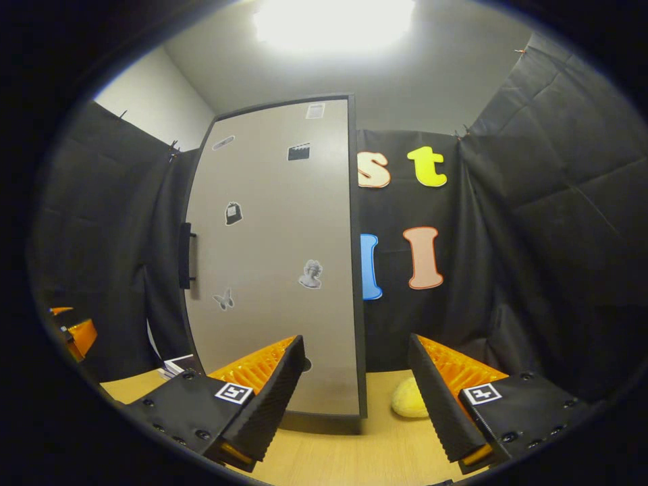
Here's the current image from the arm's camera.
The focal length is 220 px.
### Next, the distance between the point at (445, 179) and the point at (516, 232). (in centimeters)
Close to 61.9 cm.

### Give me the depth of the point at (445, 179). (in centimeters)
Around 96.2 cm.

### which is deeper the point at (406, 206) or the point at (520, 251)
The point at (406, 206) is deeper.

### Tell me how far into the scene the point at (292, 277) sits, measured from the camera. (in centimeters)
Somewhere near 36.2 cm.

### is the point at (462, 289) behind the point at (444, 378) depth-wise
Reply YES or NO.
YES

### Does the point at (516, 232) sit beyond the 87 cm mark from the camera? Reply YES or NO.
NO

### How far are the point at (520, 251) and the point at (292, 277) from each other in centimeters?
About 63.1 cm.

